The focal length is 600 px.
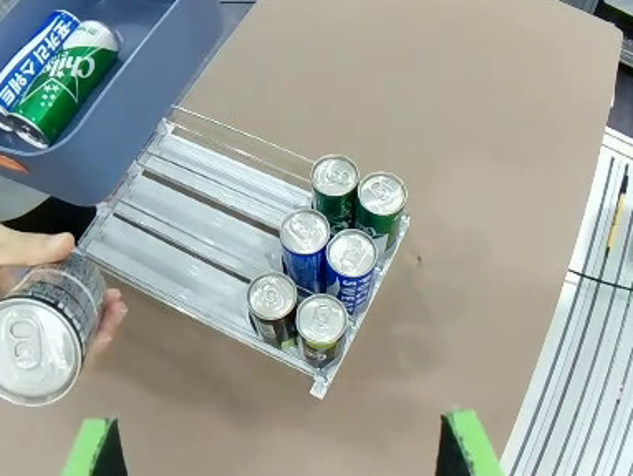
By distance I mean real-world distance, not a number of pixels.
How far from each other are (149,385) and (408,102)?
20.76 inches

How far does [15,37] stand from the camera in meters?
0.543

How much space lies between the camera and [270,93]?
0.856 meters

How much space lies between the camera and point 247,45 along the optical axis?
0.898 meters

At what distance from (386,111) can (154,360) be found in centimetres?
46.6

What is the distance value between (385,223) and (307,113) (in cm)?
27.7

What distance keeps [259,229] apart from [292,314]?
0.624ft

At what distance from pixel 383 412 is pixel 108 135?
1.398ft

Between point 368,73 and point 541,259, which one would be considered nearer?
point 541,259

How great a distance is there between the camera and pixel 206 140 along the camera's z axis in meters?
0.822

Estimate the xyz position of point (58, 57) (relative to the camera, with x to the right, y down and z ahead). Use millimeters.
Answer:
(-251, -179, 530)

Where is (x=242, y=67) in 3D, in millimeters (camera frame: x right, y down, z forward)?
(-110, -260, 879)

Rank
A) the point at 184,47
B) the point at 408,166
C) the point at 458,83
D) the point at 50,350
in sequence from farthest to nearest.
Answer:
the point at 458,83 > the point at 408,166 > the point at 184,47 > the point at 50,350

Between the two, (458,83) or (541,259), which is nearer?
(541,259)

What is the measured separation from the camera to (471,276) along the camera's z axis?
734mm

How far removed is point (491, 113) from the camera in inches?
33.04

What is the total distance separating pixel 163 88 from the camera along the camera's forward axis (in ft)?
1.755

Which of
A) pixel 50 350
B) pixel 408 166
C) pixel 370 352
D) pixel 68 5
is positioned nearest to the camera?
pixel 50 350

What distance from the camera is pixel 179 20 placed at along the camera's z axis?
510 mm

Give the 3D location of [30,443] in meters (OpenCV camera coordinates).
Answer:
(-0.348, 0.253, 0.644)

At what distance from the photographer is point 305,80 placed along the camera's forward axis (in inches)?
34.02

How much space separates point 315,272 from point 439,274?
0.602ft
